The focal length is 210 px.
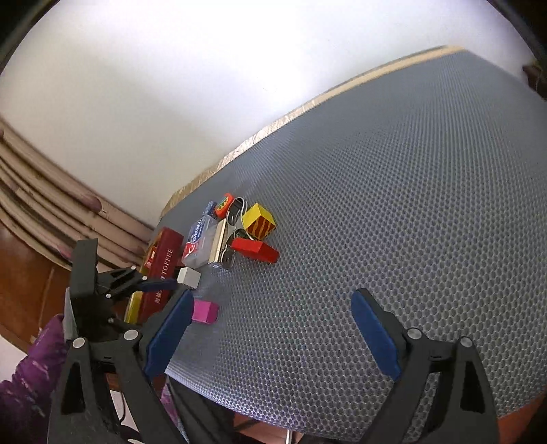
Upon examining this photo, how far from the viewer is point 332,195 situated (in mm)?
230

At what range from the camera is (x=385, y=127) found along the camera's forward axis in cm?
21.3

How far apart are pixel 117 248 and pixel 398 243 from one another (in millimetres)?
1151

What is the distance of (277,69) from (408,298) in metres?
0.492

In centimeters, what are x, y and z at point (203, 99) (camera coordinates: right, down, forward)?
(-17.8, -34.7, 44.8)

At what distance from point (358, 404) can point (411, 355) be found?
0.340 ft

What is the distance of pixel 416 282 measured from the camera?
0.418ft

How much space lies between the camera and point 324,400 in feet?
0.419

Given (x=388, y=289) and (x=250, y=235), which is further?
(x=250, y=235)

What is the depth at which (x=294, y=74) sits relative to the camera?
377mm

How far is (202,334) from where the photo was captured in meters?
0.274

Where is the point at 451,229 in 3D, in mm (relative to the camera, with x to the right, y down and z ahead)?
(141, -3, 121)

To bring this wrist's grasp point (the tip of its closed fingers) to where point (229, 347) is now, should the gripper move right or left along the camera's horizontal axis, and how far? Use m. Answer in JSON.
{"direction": "left", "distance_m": 0.053}

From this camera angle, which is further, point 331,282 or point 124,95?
point 124,95

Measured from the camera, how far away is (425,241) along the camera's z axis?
0.136 metres

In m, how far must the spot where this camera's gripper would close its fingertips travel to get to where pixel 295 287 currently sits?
0.083

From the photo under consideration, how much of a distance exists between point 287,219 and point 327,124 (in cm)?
17.9

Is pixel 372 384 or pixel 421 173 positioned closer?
pixel 372 384

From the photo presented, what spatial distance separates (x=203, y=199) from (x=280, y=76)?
36.2 cm

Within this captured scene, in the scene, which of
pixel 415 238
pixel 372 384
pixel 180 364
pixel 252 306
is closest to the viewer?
pixel 372 384

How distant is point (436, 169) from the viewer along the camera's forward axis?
5.80 inches

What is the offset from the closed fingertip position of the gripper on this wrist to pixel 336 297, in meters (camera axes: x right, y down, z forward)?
(0.055, 0.020, 0.042)

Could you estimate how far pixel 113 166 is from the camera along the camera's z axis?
66.4 cm

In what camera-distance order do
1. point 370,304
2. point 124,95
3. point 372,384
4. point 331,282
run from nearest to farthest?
point 370,304 → point 372,384 → point 331,282 → point 124,95

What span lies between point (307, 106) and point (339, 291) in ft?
1.296

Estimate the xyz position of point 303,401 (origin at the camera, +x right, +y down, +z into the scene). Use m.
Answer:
(0.027, 0.146, 0.138)

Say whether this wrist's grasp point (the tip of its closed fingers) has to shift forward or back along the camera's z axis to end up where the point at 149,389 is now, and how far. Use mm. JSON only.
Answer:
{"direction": "back", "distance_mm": 88}
